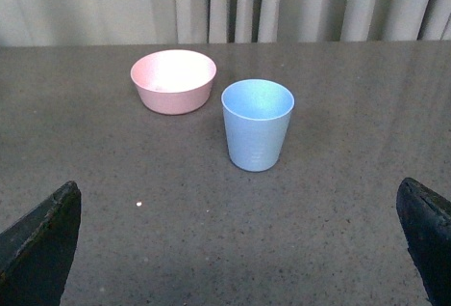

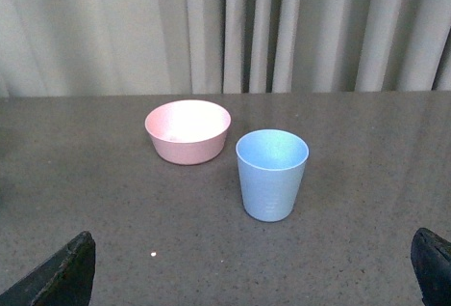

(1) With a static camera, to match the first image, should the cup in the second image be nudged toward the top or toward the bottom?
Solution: toward the top
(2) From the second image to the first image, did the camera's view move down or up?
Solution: down
